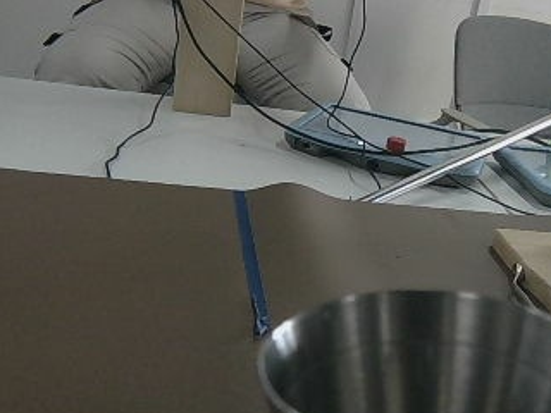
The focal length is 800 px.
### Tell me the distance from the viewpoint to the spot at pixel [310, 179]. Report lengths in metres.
1.092

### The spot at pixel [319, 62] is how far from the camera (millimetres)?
1574

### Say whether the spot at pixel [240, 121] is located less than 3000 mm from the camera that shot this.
yes

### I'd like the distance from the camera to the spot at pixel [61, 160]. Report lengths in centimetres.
102.9

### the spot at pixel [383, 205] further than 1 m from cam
no

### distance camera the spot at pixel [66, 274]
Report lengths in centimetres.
53.8

